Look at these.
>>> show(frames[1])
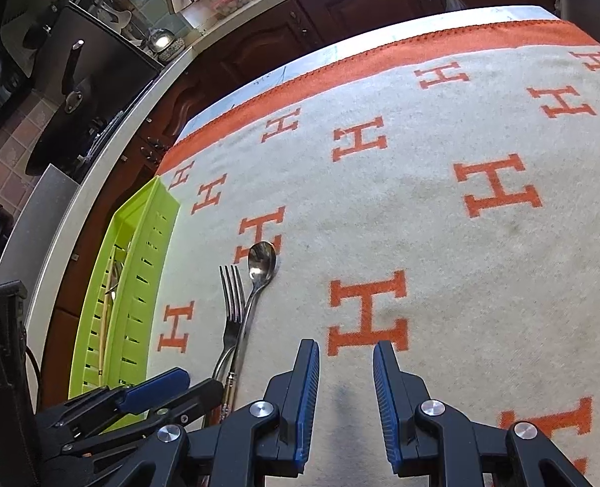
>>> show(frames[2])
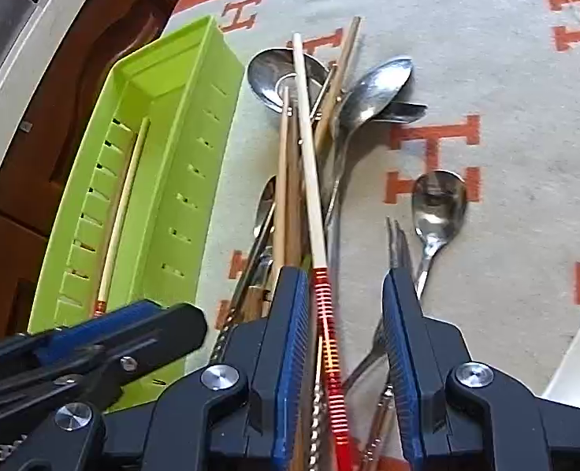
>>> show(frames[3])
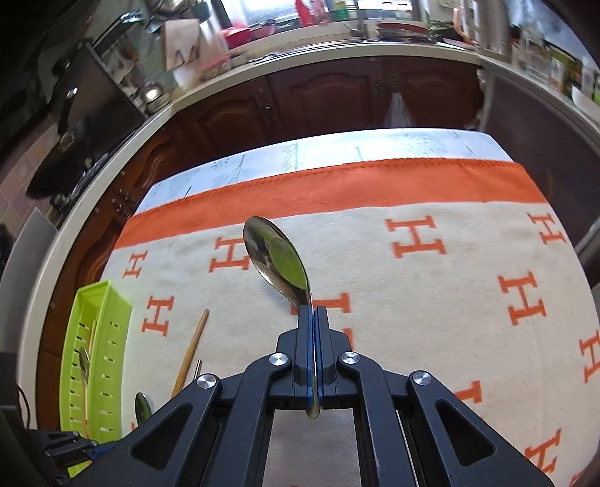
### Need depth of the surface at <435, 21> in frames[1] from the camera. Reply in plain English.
12.7 inches or so.

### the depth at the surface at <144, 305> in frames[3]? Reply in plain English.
Close to 8.4 inches.

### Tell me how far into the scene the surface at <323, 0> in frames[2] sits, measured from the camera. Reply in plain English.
About 12.2 inches from the camera.

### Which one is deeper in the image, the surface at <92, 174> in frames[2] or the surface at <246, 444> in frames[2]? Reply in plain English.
That would be the surface at <92, 174> in frames[2].

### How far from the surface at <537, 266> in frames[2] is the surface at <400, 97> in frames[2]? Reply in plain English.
Just about 4.6 inches.

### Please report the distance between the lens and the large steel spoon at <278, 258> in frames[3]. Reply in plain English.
The camera is 5.2 inches from the large steel spoon at <278, 258> in frames[3].

